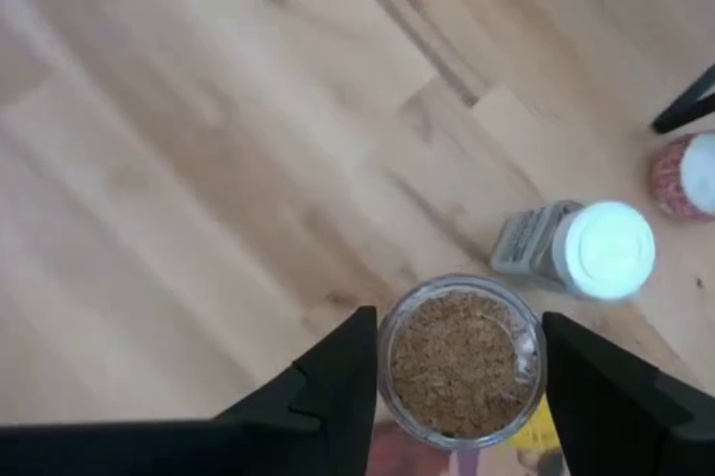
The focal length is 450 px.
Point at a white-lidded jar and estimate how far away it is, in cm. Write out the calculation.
Pixel: (576, 247)
Opposite edges: (564, 289), (590, 204)
Size in the image = √((590 - 564)² + (289 - 204)²) = 89 px
Actual size ≈ 4.1 cm
Distance = focal length × actual size / size in the image = 450 × 4.1 / 89 = 20.7 cm
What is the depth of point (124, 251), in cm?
27.3
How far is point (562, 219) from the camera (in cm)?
21.3
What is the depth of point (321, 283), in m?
0.289
